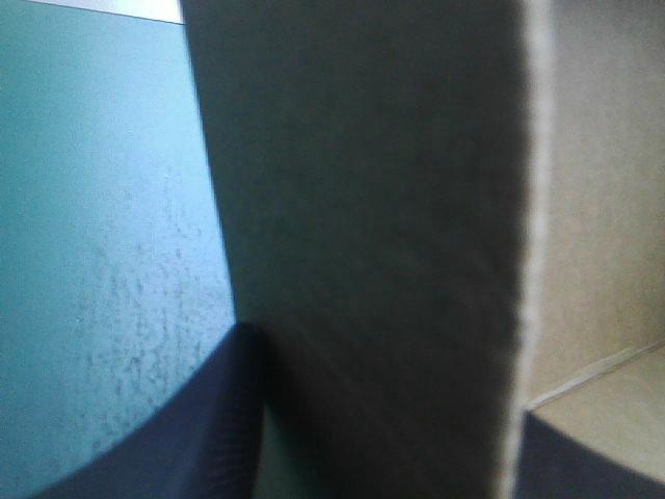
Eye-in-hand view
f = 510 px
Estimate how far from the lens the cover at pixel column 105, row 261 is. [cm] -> 37.1 cm.
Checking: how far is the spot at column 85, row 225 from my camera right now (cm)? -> 38.0 cm.
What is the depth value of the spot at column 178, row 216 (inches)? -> 16.1 in.
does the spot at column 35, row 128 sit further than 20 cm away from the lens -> Yes.
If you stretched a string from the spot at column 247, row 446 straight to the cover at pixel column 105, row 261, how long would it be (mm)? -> 309 mm.
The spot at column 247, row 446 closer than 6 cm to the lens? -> No.
